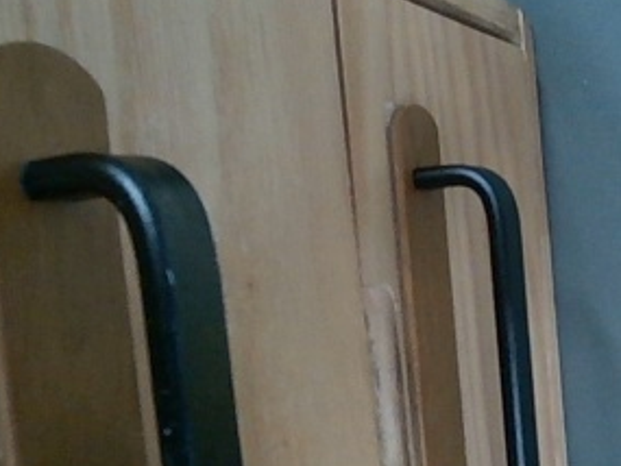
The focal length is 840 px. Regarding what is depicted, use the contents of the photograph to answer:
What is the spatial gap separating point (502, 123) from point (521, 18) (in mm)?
63

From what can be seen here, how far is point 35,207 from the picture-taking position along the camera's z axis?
158mm

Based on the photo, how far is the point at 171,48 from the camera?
19.5cm

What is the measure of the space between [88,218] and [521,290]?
14.9cm

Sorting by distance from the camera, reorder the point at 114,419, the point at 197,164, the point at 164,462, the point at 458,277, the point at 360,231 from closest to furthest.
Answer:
the point at 164,462, the point at 114,419, the point at 197,164, the point at 360,231, the point at 458,277

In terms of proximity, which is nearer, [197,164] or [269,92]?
[197,164]

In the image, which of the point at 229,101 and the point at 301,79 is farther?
the point at 301,79

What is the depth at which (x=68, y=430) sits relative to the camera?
0.515 ft

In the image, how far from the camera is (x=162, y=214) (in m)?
0.14

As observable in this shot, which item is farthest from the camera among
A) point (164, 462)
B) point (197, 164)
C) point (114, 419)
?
point (197, 164)

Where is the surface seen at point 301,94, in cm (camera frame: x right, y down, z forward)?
(-0.2, -3.7, 23.4)

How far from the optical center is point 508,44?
0.36m

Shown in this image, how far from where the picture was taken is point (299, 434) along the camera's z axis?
21.7 cm

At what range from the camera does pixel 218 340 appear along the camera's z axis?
145 mm

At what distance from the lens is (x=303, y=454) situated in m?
0.22

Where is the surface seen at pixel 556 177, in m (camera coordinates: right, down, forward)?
(0.116, -0.026, 0.386)

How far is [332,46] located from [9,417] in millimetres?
144

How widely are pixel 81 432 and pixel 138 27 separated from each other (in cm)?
8.5

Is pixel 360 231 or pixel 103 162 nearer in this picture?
pixel 103 162

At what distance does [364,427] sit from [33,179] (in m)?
0.13

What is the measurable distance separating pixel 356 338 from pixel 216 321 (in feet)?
0.33

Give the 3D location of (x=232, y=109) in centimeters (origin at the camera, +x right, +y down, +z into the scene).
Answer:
(-1.8, -2.9, 21.0)

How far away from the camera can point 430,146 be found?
0.946 feet
